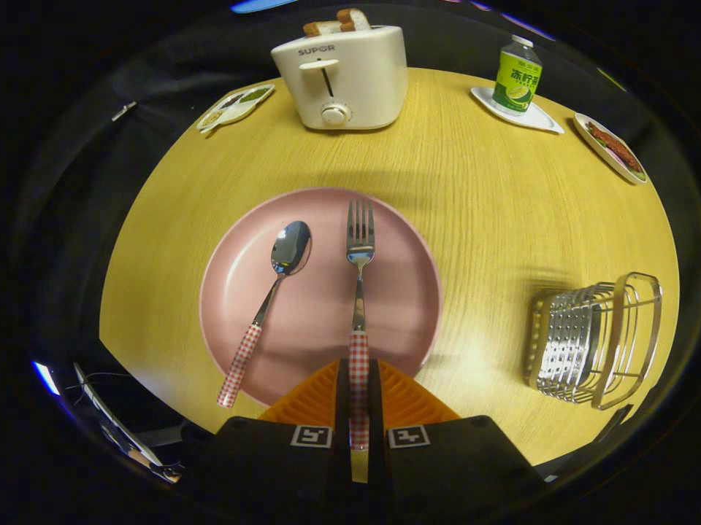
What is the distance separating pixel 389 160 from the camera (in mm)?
235

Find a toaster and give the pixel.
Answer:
(342, 76)

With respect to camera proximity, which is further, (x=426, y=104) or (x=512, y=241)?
(x=426, y=104)

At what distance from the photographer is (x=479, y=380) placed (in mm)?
148

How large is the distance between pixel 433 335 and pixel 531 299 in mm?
102

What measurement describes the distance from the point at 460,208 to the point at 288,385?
232 mm

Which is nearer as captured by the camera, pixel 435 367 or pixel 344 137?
pixel 435 367

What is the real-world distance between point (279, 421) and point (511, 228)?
0.235 metres

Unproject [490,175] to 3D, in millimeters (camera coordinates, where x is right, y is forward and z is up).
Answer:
(146, 207, 109)

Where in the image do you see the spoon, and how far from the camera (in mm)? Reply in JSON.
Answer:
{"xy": [269, 292], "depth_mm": 192}

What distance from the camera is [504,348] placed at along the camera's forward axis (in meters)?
0.152

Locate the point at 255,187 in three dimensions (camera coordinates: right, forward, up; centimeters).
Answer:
(-11.4, 25.6, 10.3)

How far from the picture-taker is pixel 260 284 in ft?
0.657

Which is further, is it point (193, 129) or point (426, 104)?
point (193, 129)

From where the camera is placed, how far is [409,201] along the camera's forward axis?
0.693ft

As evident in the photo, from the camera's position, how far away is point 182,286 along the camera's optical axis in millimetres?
227

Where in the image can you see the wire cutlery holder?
(591, 339)

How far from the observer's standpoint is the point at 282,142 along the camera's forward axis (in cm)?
28.4

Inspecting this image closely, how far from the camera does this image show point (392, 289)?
0.590 feet

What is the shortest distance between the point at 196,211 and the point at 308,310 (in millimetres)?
227

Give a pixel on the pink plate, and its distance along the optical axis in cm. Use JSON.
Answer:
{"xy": [233, 292], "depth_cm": 20.1}
